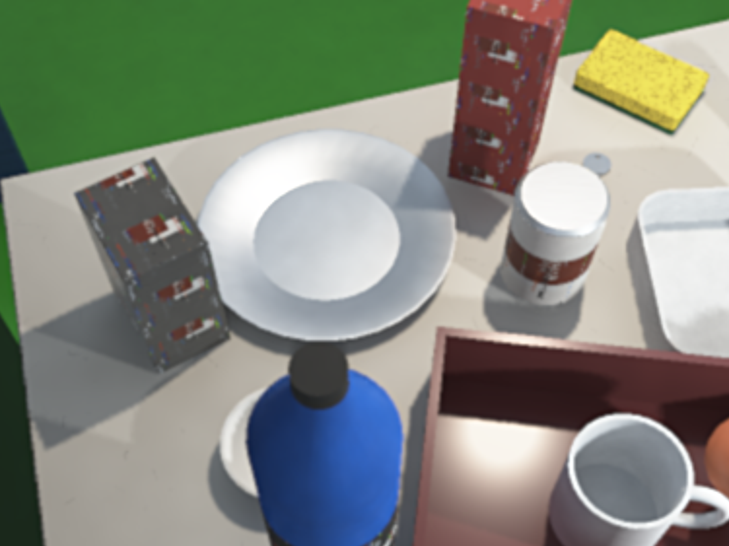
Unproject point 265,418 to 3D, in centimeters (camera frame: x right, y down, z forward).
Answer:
(-5.3, 7.8, 52.9)

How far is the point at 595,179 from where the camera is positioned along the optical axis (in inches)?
31.74

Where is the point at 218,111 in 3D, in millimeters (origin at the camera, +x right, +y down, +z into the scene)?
(-298, -327, 2049)

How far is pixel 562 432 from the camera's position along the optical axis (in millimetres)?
802

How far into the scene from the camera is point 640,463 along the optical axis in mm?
758

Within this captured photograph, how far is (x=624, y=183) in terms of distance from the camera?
0.944 meters

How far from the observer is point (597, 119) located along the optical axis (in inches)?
38.86

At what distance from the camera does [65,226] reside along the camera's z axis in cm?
91.8

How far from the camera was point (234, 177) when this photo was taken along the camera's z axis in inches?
36.52

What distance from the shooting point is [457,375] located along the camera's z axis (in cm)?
82.0

